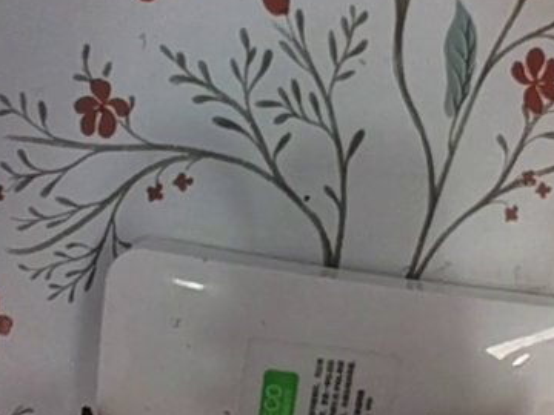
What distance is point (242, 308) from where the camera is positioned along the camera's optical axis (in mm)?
99

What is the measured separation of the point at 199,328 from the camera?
9.8 cm

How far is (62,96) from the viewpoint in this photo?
11.2cm

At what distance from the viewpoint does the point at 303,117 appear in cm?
11.3

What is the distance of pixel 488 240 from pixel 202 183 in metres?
0.067

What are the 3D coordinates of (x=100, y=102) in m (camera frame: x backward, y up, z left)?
(-0.112, 0.023, 0.040)

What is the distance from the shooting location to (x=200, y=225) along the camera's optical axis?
0.373 ft

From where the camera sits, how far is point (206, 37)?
0.112 m

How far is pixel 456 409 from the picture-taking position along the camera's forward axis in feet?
0.327

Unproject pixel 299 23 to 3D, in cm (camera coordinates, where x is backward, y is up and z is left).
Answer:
(-11.2, 4.1, -0.5)

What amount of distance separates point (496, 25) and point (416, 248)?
0.057 meters

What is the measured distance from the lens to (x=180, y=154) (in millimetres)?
113

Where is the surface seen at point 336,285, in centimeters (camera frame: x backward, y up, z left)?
(-9.9, -1.5, -1.1)

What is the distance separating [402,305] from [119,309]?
0.055 meters

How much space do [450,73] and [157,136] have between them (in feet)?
0.222

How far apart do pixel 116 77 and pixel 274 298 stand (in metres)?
0.060

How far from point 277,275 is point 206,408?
0.030 meters

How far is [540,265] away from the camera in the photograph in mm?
116
